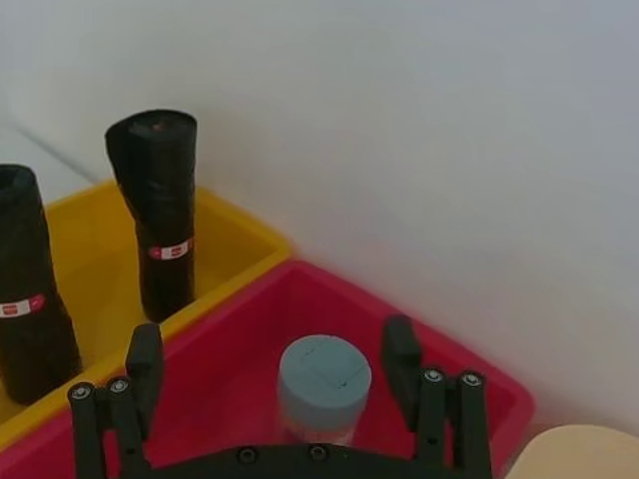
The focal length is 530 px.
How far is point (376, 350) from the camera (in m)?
0.35
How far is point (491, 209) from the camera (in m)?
0.29
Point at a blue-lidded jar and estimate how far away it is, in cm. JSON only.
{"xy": [321, 381], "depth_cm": 27.5}
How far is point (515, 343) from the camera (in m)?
0.31
